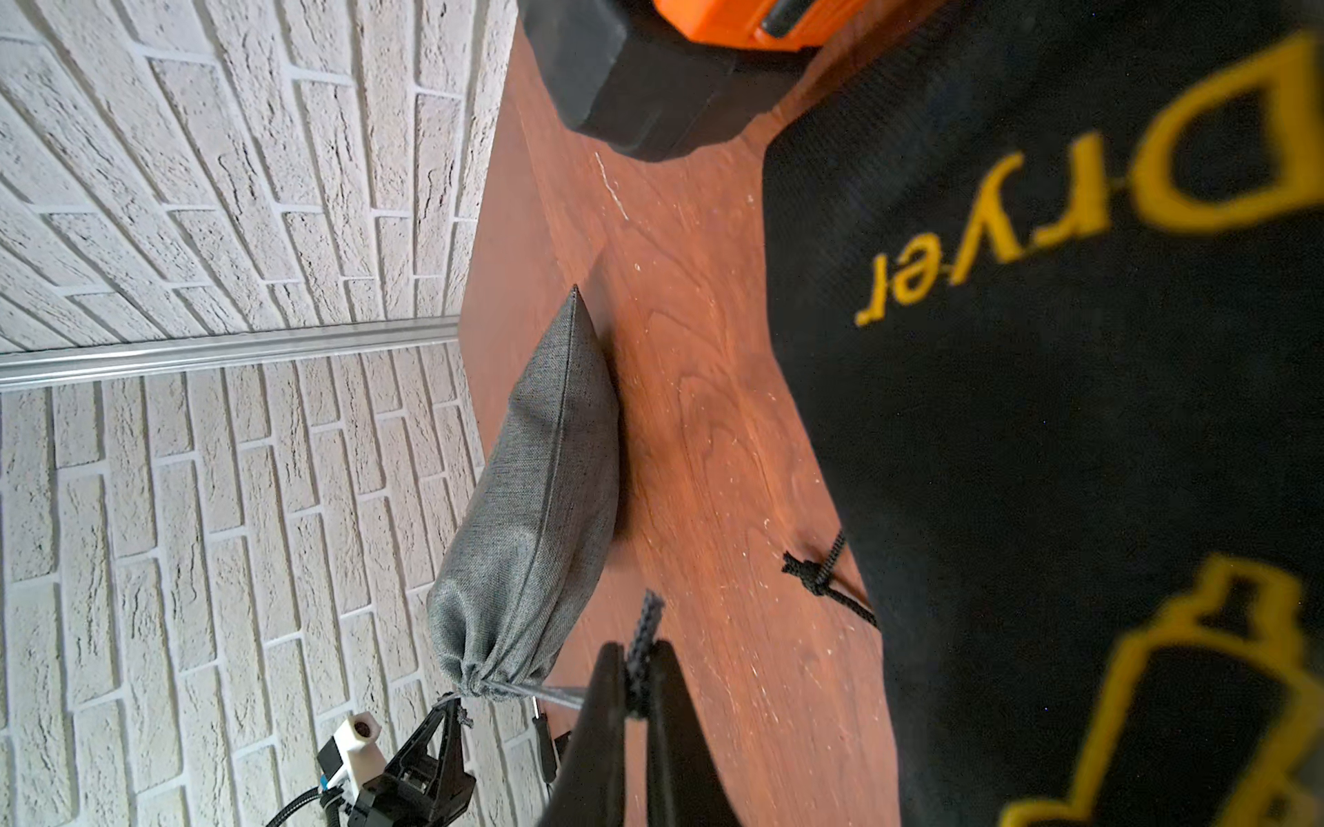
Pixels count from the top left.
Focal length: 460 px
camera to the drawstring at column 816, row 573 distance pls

The camera is 6.7 inches from the drawstring at column 816, row 573.

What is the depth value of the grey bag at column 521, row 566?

It's 9.6 inches away.

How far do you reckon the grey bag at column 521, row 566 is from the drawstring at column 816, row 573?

Roughly 5.8 inches in a straight line.

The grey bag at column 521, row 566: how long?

7.8 inches end to end.

